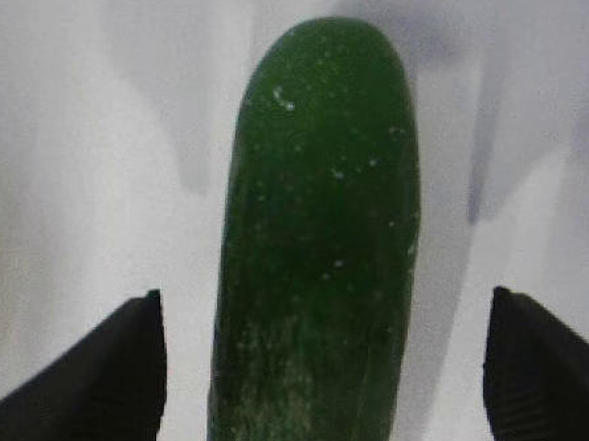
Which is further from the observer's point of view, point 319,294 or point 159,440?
point 159,440

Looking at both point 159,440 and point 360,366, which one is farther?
point 159,440

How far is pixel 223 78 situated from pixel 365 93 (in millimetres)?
47

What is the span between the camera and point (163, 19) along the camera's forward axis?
0.152 m

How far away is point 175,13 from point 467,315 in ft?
0.333

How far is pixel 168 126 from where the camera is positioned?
158 millimetres

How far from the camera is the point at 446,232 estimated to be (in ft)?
0.514

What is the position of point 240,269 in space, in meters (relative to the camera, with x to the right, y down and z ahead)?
(-0.010, 0.009, 0.126)

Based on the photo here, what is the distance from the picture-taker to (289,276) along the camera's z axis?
120 millimetres

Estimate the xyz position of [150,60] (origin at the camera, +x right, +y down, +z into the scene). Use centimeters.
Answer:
(-3.4, -3.8, 15.5)

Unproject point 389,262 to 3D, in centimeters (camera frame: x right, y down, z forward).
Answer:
(1.8, 0.8, 12.3)

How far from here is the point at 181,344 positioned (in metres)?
0.172

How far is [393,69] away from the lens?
12.5 centimetres

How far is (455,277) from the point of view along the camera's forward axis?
160mm

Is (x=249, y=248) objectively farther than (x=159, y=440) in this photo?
No

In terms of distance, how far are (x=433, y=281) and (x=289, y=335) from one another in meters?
0.053

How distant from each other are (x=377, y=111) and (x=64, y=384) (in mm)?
69

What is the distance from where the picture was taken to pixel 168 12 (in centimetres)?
15.1

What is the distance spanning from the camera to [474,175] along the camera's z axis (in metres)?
0.152

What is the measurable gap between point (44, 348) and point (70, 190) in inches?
1.75

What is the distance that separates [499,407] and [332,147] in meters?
0.054
